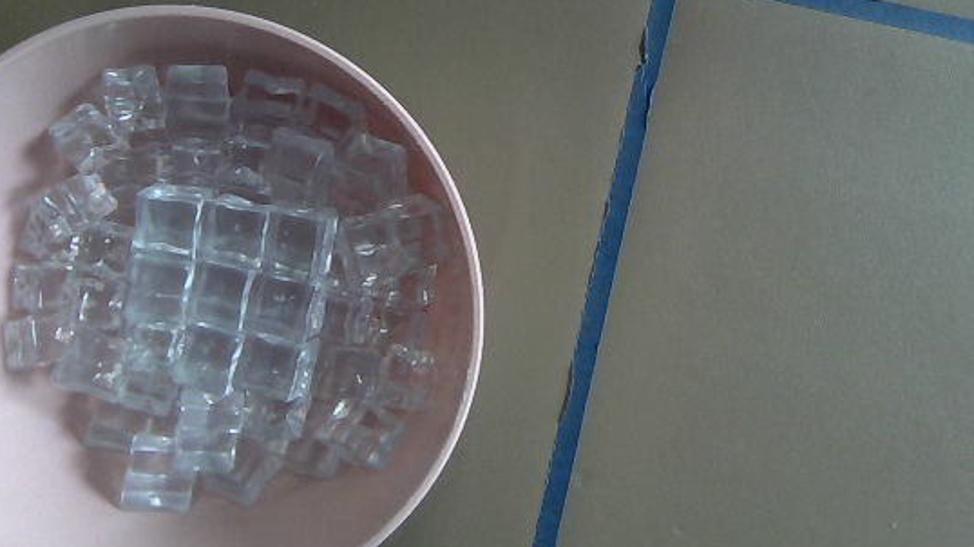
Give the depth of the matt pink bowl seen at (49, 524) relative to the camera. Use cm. Along the camera's viewing axis, the matt pink bowl seen at (49, 524) is 29.8 cm out.
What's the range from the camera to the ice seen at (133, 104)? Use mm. The estimated depth of the ice seen at (133, 104) from the camera is 314 mm.
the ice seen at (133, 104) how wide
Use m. The ice seen at (133, 104) has a width of 0.021 m.
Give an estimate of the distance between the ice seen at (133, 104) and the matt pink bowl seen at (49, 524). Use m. Straight-line distance, the ice seen at (133, 104) to the matt pink bowl seen at (49, 524): 0.154 m.
